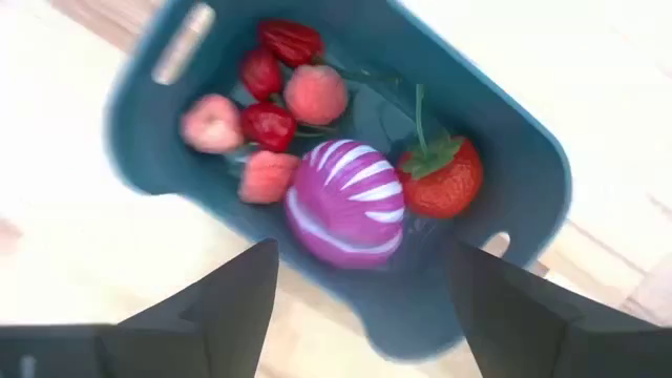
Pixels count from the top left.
If the aim is to nudge the strawberry at (441, 179) so it ends up nearer the teal tupperware at (546, 148), should the gripper contact the strawberry at (441, 179) on its left or right side from the camera's perspective?
Answer:
Left
Looking at a transparency of this image from the side where it reads correctly, is the strawberry at (441, 179) to the left or right?
Answer:
Right
Should the operator aim the camera further right or left to push the teal tupperware at (546, 148) out of the frame sooner?
Answer:
Left
